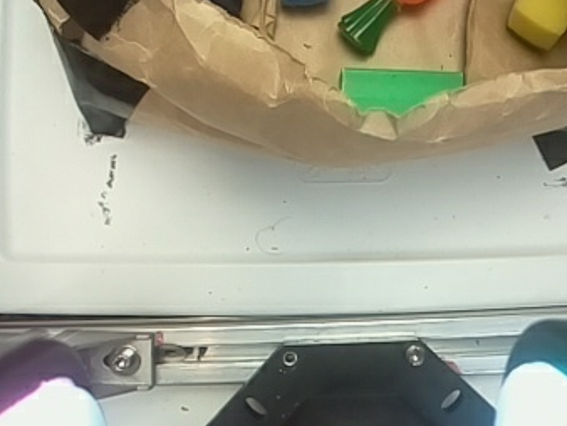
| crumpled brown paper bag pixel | 274,113 |
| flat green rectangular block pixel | 401,86 |
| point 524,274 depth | 273 millimetres |
